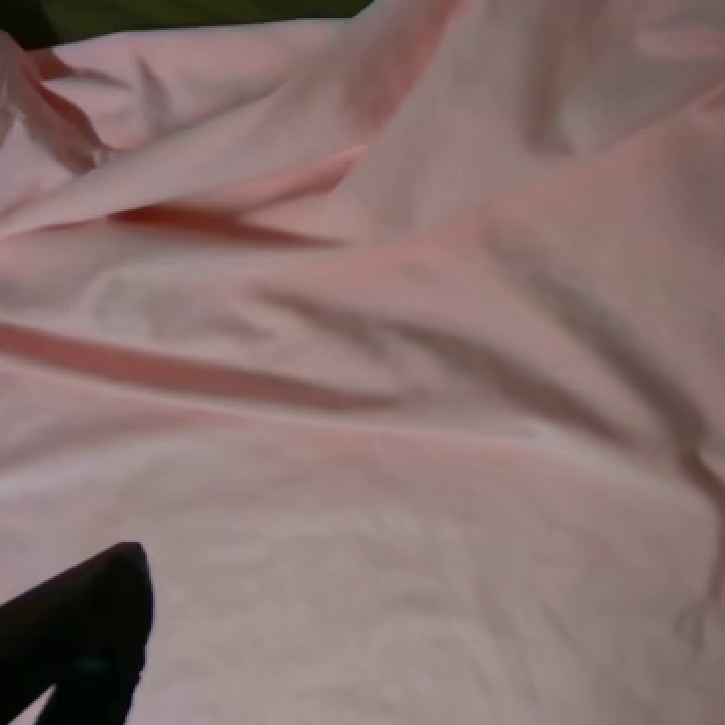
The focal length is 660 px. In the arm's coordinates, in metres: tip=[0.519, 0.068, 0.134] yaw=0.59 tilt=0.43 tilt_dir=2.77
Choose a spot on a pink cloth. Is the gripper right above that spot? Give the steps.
Pink cloth: at (333, 305)
Going straight down, the gripper lands at: (554, 430)
Gap right in the picture: about -0.084 m
Gap up in the picture: about 0.043 m
Picture right, in the arm's axes = (cos(yaw), sin(yaw)) = (cos(0.59), sin(0.59)) = (0.831, 0.556)
Picture up, in the arm's axes = (-sin(yaw), cos(yaw)) = (-0.556, 0.831)
Move = gap right * picture right + gap up * picture up = -0.084 * (0.831, 0.556) + 0.043 * (-0.556, 0.831) = (-0.094, -0.011) m
Target = tip + move = (0.519, 0.068) + (-0.094, -0.011) = (0.425, 0.057) m
Length of the move = sqrt((-0.094)^2 + (-0.011)^2) = 0.095 m
Lined up (within 0.02 m)? 0.095 >= 0.02, so no
